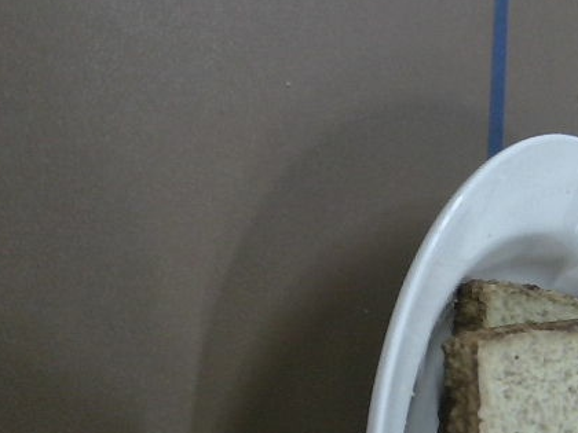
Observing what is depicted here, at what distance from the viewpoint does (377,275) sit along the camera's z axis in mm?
204

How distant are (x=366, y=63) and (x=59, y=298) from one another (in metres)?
0.124

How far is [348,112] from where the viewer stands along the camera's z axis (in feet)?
0.670

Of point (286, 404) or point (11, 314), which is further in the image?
point (286, 404)

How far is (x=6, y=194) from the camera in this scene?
13.9cm

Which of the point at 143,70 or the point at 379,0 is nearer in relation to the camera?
the point at 143,70

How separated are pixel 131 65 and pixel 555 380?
0.448 feet

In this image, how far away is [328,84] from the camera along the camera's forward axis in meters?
0.200

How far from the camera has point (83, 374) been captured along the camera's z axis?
5.66 inches

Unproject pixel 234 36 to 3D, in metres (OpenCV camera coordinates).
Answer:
(-0.015, -0.050, 0.180)

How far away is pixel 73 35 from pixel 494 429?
5.48 inches

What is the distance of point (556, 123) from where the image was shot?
0.287 meters

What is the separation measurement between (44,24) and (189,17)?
0.038m

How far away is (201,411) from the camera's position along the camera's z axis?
160mm

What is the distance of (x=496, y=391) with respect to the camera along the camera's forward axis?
0.521 ft

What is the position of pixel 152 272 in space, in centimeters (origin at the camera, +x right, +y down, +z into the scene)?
(-3.3, 1.4, 15.7)

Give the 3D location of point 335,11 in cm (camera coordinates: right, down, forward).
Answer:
(1.5, -6.5, 20.6)

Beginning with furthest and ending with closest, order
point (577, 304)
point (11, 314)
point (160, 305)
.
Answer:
point (577, 304) > point (160, 305) > point (11, 314)

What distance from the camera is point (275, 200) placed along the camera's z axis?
0.182m

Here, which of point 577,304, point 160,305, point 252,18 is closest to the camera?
point 160,305

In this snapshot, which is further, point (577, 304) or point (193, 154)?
point (577, 304)

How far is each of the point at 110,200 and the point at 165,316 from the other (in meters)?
0.031
